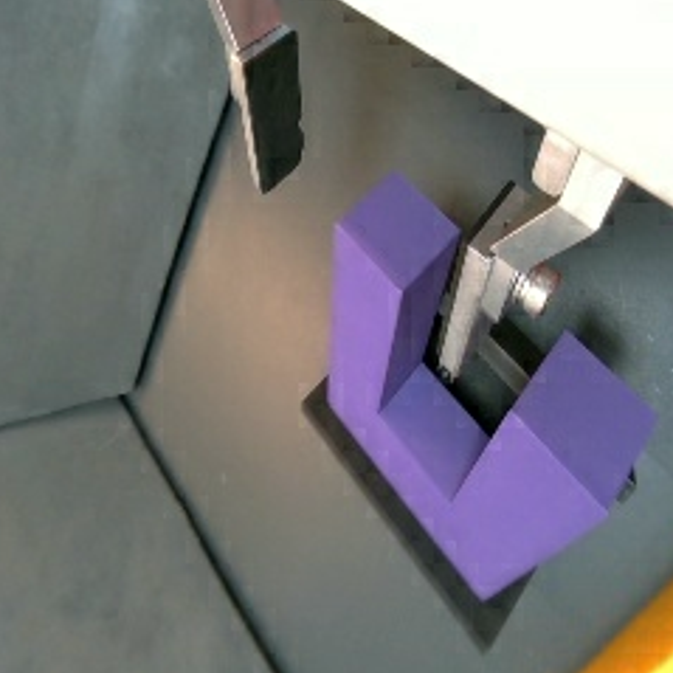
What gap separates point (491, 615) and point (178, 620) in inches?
8.73

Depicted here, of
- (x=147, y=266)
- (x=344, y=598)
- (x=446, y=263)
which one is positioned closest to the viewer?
(x=446, y=263)

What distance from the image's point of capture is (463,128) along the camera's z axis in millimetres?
213

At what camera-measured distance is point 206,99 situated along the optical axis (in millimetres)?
282

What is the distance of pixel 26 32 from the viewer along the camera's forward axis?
0.854ft

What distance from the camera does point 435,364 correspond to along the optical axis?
8.63 inches

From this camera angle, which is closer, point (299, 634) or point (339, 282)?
point (339, 282)

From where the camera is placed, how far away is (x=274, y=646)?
0.303 meters

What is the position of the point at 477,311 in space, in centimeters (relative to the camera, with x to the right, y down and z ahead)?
(3.6, -0.5, 11.1)

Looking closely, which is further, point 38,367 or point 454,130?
point 38,367

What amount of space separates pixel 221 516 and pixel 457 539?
199 millimetres

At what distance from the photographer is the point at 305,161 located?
263 mm

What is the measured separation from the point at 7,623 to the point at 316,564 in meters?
0.227

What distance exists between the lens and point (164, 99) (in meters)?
0.280

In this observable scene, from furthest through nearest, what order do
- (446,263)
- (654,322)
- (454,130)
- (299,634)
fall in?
1. (299,634)
2. (454,130)
3. (654,322)
4. (446,263)

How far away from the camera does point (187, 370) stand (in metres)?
0.333

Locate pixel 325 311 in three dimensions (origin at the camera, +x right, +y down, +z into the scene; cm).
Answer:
(-0.7, -1.1, 26.2)

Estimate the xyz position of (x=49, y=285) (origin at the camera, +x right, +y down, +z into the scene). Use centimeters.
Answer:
(-21.1, -2.8, 32.0)

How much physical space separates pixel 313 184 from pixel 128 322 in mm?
175

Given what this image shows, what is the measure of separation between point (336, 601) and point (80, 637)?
185 millimetres

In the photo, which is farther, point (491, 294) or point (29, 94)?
point (29, 94)

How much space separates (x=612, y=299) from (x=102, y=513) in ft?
1.158

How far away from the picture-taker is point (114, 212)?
0.304 m
